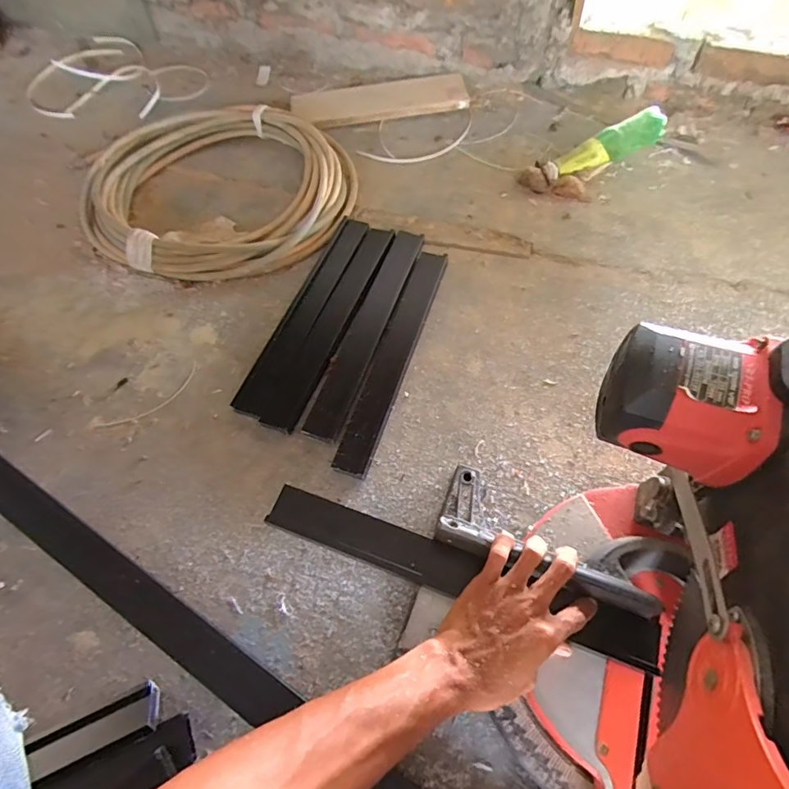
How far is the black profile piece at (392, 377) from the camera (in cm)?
70.5
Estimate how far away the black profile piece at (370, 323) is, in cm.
72.3
